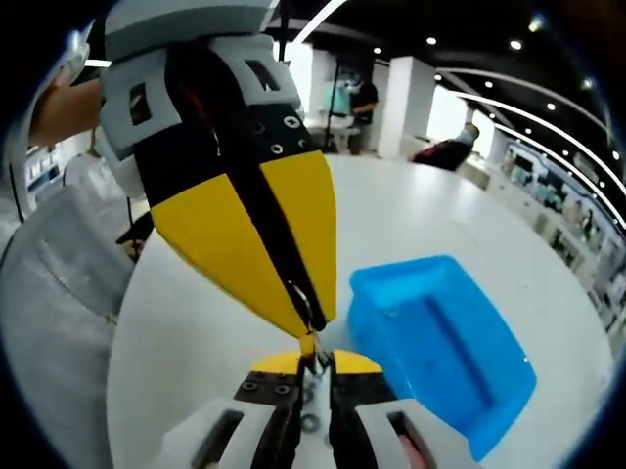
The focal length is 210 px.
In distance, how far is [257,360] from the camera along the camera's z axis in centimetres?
14.7

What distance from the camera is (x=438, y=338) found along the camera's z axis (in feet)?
0.544

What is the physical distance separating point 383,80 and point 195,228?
14.999ft

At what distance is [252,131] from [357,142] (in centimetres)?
255.1

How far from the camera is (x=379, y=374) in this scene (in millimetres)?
74

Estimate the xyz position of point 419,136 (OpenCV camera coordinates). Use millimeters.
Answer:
(1960, -2125, 3166)

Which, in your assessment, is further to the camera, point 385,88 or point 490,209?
point 385,88

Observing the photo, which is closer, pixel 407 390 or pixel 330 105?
pixel 407 390

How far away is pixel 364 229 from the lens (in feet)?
1.039

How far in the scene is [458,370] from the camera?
135 millimetres

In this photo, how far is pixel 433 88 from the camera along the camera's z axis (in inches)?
101.10

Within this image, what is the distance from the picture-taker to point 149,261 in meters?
0.215

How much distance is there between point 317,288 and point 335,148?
245.0cm

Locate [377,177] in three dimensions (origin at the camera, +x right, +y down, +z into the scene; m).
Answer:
(0.172, -0.199, 0.541)

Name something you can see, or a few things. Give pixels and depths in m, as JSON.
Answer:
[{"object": "blue container", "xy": [440, 342], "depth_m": 0.162}]

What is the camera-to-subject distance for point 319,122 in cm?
187.2

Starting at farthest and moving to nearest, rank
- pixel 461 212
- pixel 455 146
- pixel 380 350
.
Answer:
pixel 455 146, pixel 461 212, pixel 380 350

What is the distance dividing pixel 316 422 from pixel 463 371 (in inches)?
5.59
